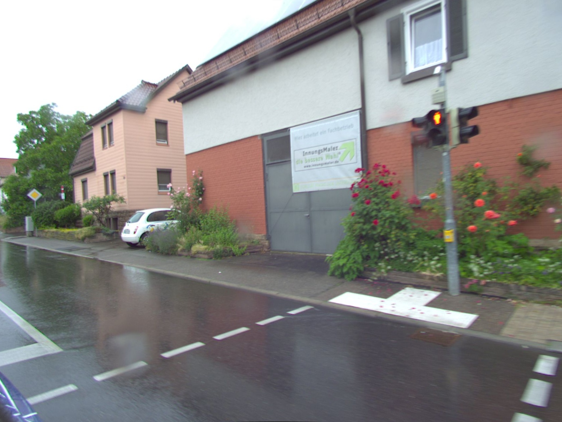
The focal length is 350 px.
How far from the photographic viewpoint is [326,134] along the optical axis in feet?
32.3

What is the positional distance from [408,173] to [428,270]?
2.70 m

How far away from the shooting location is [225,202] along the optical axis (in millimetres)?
13036

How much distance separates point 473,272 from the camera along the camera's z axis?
19.7 feet

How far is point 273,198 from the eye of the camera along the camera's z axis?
11.3 metres

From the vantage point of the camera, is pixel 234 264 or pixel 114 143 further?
pixel 114 143

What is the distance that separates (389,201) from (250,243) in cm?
585

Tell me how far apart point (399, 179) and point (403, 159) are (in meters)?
0.62

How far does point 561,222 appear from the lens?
6408mm

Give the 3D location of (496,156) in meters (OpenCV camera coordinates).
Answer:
(4.30, -1.05, 7.01)

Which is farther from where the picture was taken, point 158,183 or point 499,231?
point 158,183

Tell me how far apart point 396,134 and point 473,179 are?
2138mm

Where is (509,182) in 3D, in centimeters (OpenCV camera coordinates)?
(448, -55, 690)

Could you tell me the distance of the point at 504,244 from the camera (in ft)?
20.6

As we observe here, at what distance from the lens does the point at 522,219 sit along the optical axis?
6.46 m

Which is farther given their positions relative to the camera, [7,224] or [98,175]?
[7,224]

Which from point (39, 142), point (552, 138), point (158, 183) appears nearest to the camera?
point (552, 138)

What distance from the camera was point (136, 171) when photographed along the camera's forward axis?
1921 centimetres

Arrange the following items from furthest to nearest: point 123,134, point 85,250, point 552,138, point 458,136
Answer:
point 123,134 > point 85,250 > point 552,138 > point 458,136

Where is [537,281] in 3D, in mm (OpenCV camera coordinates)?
(3891, 1035, 5326)

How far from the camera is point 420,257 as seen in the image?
675 cm

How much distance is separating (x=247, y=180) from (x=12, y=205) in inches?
1145

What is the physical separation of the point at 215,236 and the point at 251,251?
136 cm
